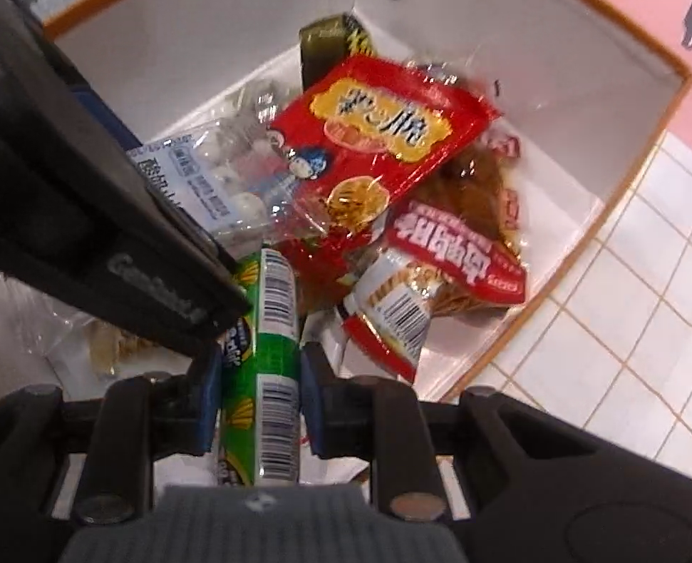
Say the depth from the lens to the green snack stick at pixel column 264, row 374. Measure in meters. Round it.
It's about 0.13m away.
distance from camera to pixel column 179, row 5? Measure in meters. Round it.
It's about 0.23m away.
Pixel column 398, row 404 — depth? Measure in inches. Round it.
Close to 4in.
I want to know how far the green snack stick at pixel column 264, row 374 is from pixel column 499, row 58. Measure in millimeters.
About 229mm apart.
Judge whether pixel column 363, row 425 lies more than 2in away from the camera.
yes
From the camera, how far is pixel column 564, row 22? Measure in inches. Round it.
Depth: 9in.
